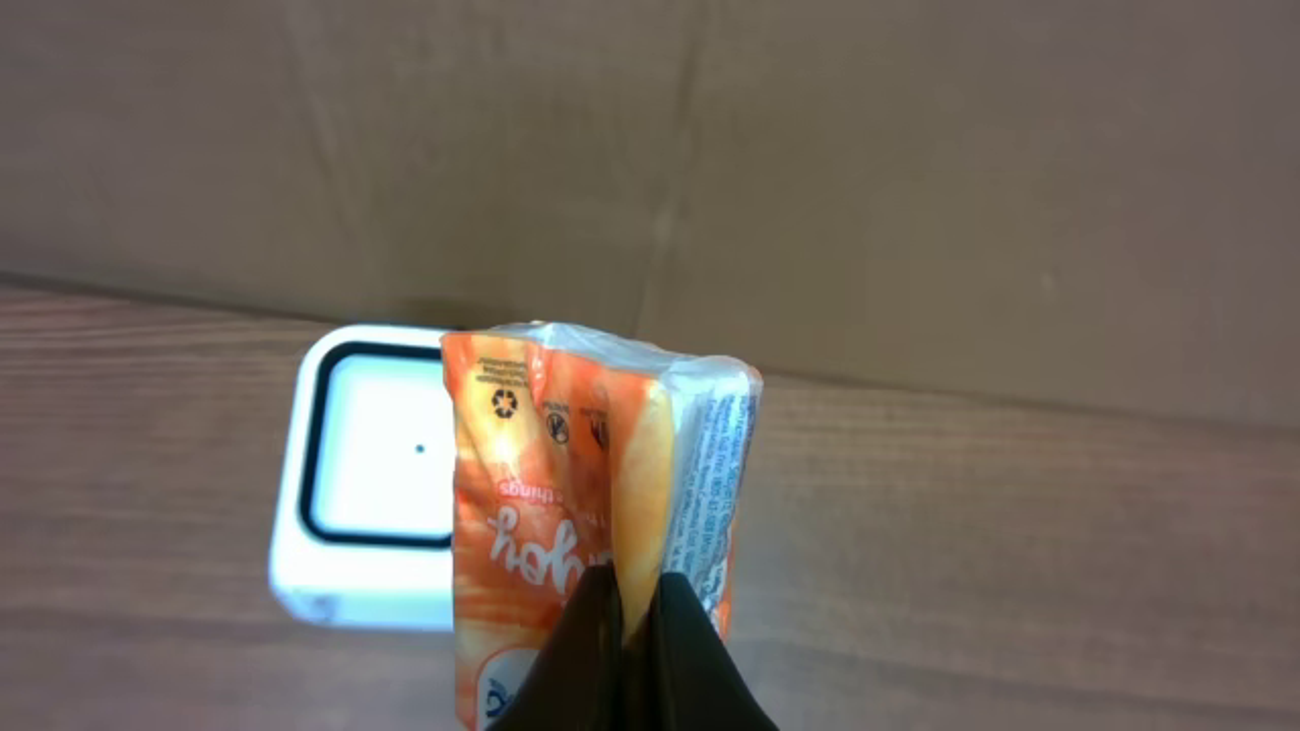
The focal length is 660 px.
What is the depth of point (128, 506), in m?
0.323
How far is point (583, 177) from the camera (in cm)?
28.3
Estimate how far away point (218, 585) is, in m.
0.311
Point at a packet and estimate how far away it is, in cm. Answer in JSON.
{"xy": [602, 419], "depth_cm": 9.4}
